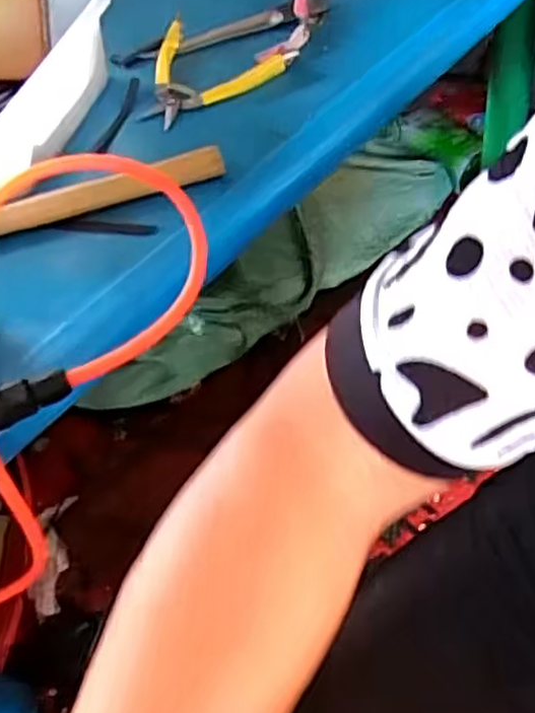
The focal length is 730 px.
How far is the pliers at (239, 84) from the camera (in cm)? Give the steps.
Edge pixels: (144, 115), (302, 41)
Real span across the view ≈ 15.5 cm
Span in pixels = √((302 - 144)² + (115 - 41)²) = 174 px
Distance = focal length · real span / span in pixels = 730 · 15.5 / 174 = 65.0 cm
